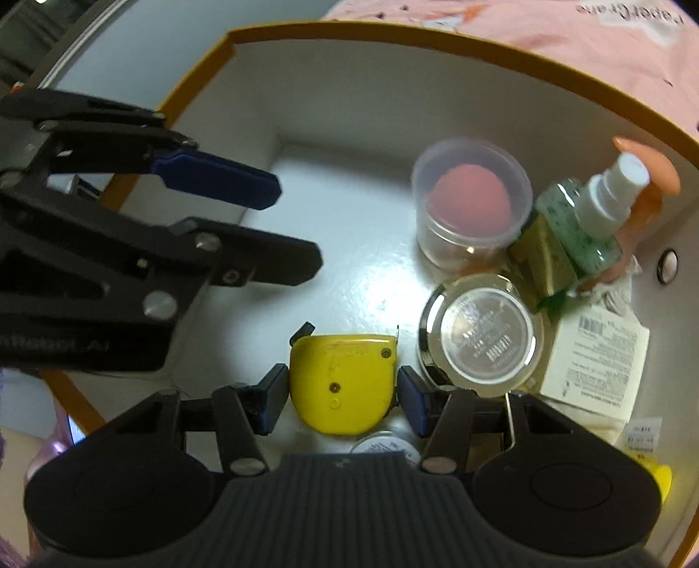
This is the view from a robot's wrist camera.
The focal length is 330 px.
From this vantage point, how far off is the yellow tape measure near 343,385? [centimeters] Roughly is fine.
14 cm, roughly.

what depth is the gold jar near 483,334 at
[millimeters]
150 mm, roughly.

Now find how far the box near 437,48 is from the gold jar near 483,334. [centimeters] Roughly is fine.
Straight line: 14 cm.

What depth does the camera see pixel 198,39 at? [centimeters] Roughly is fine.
Around 73 cm.

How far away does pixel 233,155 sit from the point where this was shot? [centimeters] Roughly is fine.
Estimated at 19 cm.

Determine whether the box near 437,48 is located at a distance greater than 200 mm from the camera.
no

